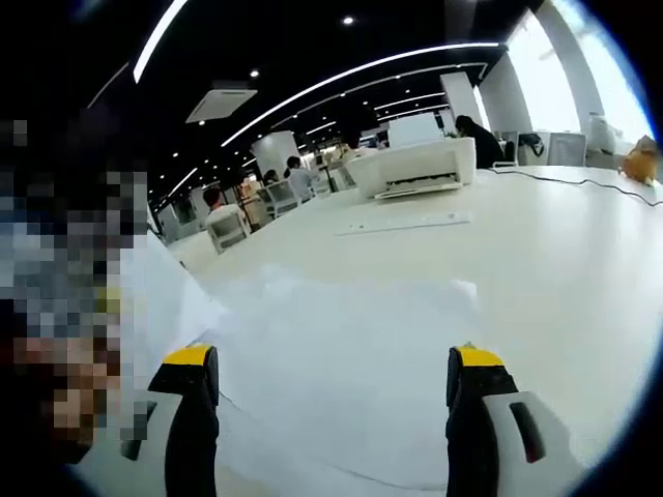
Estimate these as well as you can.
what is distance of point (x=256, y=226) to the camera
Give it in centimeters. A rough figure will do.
The depth is 438 centimeters.

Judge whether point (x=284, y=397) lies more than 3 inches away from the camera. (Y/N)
Y.

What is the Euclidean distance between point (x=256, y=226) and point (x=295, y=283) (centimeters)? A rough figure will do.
The distance is about 435 centimeters.

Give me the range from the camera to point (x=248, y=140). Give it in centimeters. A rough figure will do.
Around 518 centimeters.

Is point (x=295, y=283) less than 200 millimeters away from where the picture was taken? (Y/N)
N.

